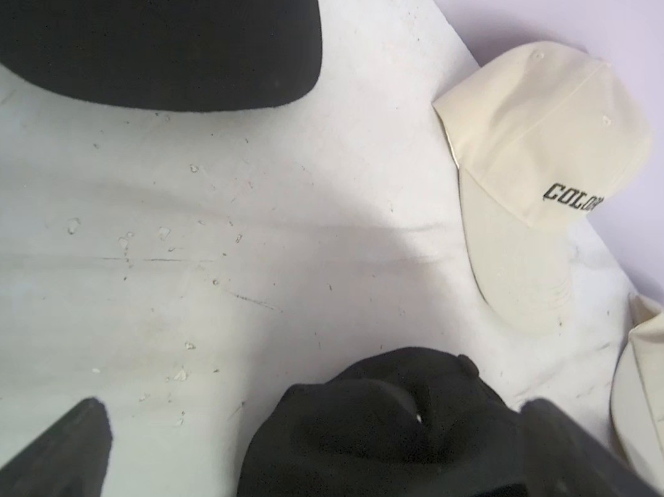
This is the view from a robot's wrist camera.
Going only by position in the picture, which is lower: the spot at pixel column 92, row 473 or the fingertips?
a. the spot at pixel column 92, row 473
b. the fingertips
a.
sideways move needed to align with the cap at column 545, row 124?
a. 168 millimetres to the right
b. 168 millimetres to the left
a.
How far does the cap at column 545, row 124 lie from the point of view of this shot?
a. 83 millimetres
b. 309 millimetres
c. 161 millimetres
b.
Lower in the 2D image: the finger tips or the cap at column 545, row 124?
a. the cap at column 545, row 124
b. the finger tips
b.
